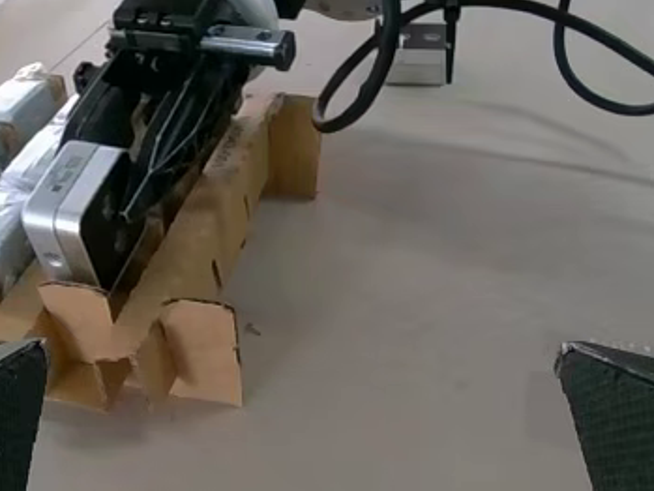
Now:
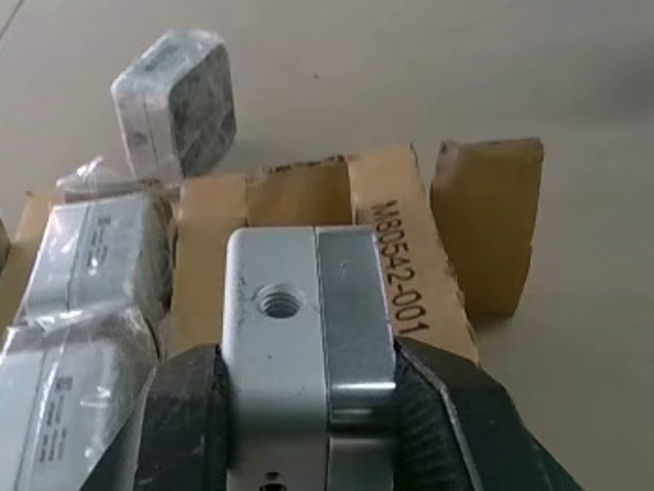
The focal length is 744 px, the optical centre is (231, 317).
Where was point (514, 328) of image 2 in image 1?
[304, 203]
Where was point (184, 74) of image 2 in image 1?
hidden
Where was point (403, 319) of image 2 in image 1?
[214, 162]
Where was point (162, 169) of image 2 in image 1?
hidden
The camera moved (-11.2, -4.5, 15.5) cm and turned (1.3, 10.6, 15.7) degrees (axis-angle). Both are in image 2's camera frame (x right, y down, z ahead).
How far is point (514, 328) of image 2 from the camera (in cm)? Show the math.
In image 1: (304, 203)
Lens distortion: small
With the camera's turn undone = (304, 203) rotated by (-1.3, -10.6, -15.7) degrees = (136, 223)
Parallax in x = 136 − 514 = -378 px
Pixels from centre = 136 − 231 = -95 px
Depth = (focal length × move right − pixels from centre × move ahead) / parallax = (744 × (-11.2) − (-95) × 15.5) / (-378) = (-8332.8 − (-1472.5)) / (-378) = -6860.3 / (-378) = 18.1 cm
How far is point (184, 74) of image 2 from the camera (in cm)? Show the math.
In image 1: hidden, so can't triangulate
Estimated depth ≈ 22.3 cm
